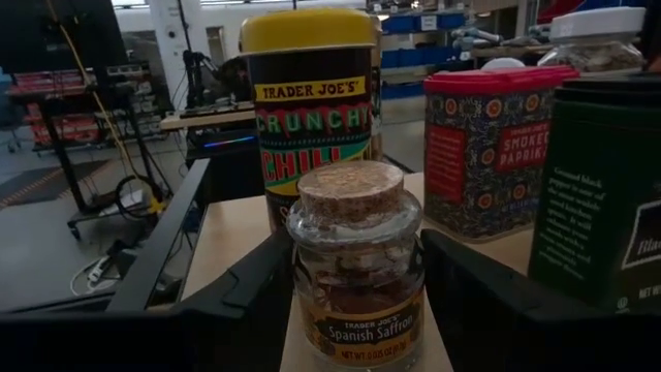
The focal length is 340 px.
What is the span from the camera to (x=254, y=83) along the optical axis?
11.8 cm

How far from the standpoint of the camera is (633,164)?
93mm

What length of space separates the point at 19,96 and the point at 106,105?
0.372 metres

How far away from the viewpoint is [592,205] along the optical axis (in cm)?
10.2

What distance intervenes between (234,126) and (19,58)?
1.047 meters

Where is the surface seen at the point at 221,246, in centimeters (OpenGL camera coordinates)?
(-6.2, -3.2, -18.5)

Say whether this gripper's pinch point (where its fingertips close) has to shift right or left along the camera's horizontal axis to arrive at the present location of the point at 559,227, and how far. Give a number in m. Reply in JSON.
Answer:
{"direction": "right", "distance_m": 0.068}

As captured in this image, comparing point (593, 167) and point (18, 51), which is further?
point (18, 51)

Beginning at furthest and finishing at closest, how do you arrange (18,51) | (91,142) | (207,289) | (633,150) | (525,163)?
1. (91,142)
2. (18,51)
3. (525,163)
4. (633,150)
5. (207,289)

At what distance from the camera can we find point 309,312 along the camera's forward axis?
95 mm

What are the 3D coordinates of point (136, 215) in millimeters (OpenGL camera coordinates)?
(-1083, -144, -1833)

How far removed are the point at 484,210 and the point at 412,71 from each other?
370.0 cm

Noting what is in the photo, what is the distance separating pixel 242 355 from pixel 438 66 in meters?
3.687

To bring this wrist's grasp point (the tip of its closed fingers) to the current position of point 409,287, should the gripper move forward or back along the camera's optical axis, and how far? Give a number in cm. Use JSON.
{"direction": "back", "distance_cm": 2.0}

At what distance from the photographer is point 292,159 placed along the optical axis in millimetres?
121

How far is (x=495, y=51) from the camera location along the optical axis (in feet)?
8.520

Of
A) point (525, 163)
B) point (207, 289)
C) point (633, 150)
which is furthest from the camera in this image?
point (525, 163)

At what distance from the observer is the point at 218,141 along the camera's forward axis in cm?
179.5

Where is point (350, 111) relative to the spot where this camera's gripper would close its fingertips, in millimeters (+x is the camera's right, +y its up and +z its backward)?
(-4, 47, -8)

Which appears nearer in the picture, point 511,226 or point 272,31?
point 272,31

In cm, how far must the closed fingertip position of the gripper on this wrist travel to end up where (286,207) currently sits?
3.5

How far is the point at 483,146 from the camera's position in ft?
0.514

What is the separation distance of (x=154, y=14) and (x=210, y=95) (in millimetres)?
1765

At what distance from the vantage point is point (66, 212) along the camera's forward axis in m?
2.199

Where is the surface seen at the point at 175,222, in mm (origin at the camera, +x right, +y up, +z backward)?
(-74, -16, -157)

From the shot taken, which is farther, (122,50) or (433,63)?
(433,63)

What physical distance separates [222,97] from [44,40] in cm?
86.3
